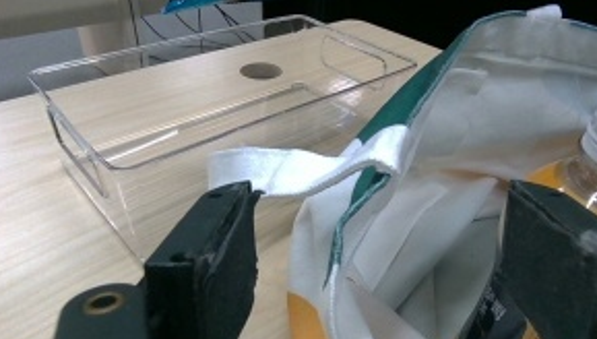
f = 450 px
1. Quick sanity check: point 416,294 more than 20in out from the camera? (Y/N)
N.
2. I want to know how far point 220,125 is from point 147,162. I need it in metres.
0.192m.
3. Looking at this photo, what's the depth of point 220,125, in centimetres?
43.6cm.
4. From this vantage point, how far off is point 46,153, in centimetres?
38.6cm.
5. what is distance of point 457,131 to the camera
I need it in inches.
11.3in.
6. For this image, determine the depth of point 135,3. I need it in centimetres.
159.5cm.
